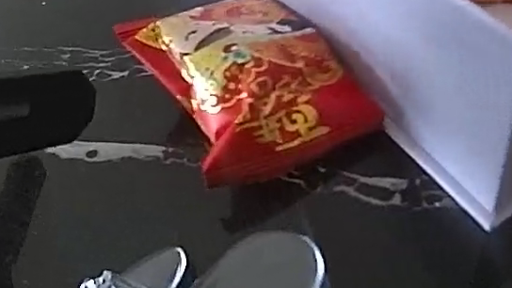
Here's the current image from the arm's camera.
Would turning the camera right swing it away from or toward the open white box near (352,17)?
Answer: Toward
To shove the open white box near (352,17) toward the middle of the image, which side of it do you press on, right or left?
Answer: Right
